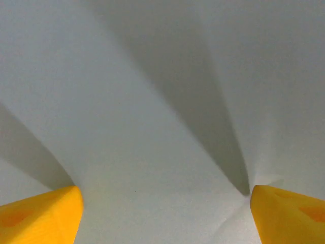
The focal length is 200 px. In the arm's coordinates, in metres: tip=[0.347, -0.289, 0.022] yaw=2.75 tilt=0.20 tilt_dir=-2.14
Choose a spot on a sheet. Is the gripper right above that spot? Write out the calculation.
Sheet: pixel (152, 117)
Going straight down, the gripper lands at: (165, 193)
Gap right in the picture ~ -0.005 m
Gap up in the picture ~ 0.038 m
Picture right, in the arm's axes = (cos(yaw), sin(yaw)) = (cos(2.75), sin(2.75)) = (-0.924, 0.382)
Picture up, in the arm's axes = (-sin(yaw), cos(yaw)) = (-0.382, -0.924)
Move = gap right * picture right + gap up * picture up = -0.005 * (-0.924, 0.382) + 0.038 * (-0.382, -0.924) = (-0.010, -0.037) m
New position = tip + move = (0.347, -0.289) + (-0.010, -0.037) = (0.337, -0.326) m
Distance to move = sqrt((-0.010)**2 + (-0.037)**2) = 0.038 m
Lined up (within 0.02 m)? 0.038 >= 0.02, so no
